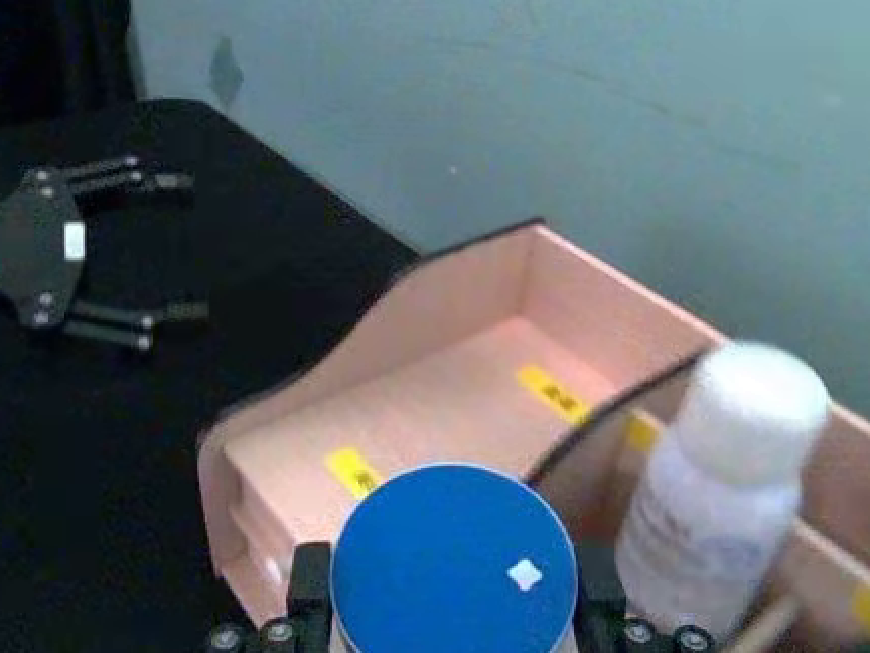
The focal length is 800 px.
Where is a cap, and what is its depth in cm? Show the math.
Pixel: (754, 412)
Opposite edges: (719, 478), (782, 352)
Size in pixels = sqrt((782 - 719)**2 + (478 - 352)**2) = 141 px
Physical size ~ 3.9 cm
Distance = focal length * physical size / size in pixels = 800 * 3.9 / 141 = 22.1 cm
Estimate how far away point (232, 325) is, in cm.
53.4
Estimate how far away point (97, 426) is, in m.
0.449
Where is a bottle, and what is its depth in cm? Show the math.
Pixel: (709, 518)
Opposite edges: (651, 454), (791, 524)
Size in pixels = sqrt((791 - 651)**2 + (524 - 454)**2) = 157 px
Physical size ~ 4.3 cm
Distance = focal length * physical size / size in pixels = 800 * 4.3 / 157 = 21.9 cm
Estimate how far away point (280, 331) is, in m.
0.534
